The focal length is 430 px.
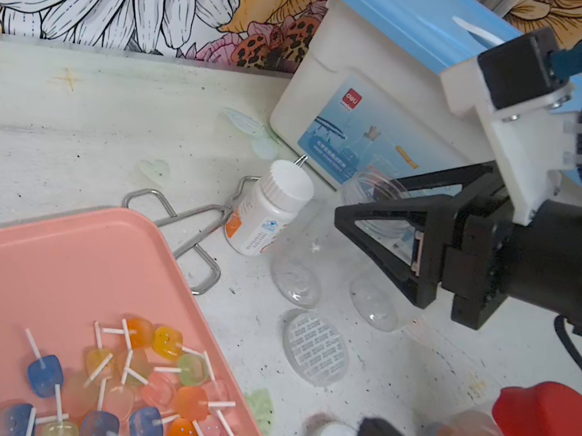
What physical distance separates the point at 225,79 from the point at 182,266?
1.002ft

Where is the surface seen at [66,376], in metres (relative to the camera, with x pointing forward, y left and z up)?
(0.252, 0.142, -0.097)

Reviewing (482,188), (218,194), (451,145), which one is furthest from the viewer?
(451,145)

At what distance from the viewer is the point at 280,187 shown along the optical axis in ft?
1.190

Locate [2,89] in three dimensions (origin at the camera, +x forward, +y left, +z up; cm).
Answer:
(35.3, 27.2, 11.6)

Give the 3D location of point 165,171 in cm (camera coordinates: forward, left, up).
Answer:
(41.7, 12.6, 4.4)

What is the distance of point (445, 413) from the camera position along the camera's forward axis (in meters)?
0.442

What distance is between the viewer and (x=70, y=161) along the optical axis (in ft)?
1.161

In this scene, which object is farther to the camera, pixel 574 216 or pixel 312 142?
pixel 312 142

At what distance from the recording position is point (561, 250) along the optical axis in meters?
0.282

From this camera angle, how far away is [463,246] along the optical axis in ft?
0.942

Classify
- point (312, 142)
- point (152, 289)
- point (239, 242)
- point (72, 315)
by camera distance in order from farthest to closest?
point (312, 142), point (239, 242), point (152, 289), point (72, 315)

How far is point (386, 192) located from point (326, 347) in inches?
5.13

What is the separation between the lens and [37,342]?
251 mm

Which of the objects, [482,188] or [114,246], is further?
[114,246]

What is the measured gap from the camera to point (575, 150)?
279 millimetres

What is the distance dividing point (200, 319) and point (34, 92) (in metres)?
0.267

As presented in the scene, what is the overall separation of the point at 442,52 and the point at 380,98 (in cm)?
6.8

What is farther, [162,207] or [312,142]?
[312,142]

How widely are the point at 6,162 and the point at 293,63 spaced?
503 mm

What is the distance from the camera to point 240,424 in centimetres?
30.9

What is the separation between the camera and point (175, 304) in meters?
0.333
